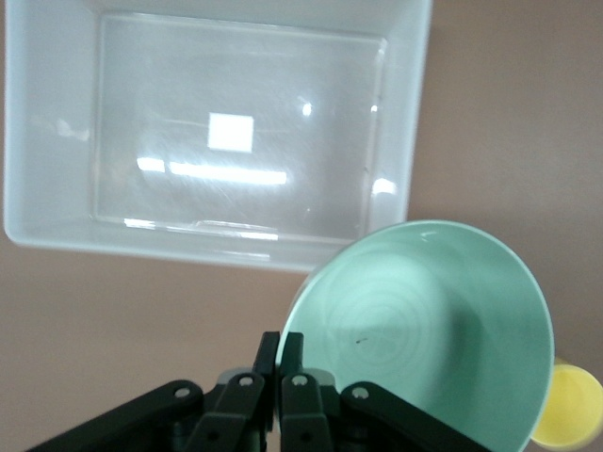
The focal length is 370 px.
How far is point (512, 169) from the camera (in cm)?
38.3
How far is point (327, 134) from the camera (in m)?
0.380
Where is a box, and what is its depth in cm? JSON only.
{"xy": [212, 132], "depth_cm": 38.1}
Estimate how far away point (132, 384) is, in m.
0.410
